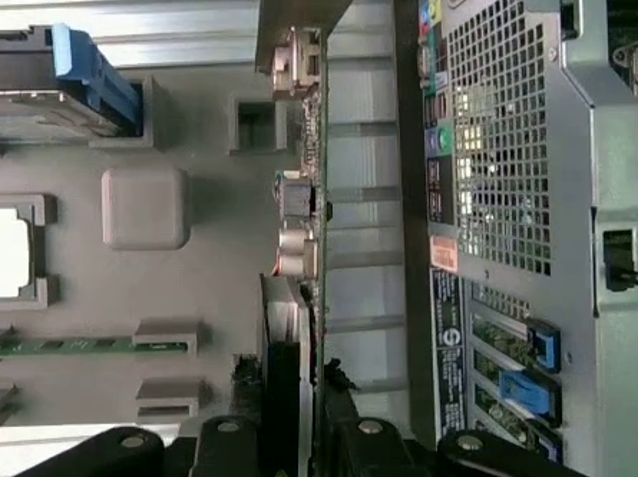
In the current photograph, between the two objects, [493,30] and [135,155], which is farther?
[135,155]

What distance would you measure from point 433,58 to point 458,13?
36 millimetres

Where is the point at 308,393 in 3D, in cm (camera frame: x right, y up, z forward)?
(-0.3, -3.6, 13.4)

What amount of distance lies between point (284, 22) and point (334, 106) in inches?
8.33

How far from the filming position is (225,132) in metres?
0.33

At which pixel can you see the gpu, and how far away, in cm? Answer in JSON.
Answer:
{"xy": [288, 355], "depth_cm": 13.4}

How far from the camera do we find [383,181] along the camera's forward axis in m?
0.35

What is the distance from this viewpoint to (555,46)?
202 mm

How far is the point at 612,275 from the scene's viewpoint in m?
0.19

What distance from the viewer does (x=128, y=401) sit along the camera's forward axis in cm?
33.2

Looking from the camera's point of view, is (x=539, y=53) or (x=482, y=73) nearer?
(x=539, y=53)

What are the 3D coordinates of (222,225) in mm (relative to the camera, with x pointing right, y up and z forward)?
(-58, 8, 336)

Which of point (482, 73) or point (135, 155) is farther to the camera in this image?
point (135, 155)

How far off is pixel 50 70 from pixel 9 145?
16.3 centimetres

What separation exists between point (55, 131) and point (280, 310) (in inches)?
6.96

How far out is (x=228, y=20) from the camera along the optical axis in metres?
0.33

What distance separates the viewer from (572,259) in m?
0.20

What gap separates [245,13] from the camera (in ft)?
1.08
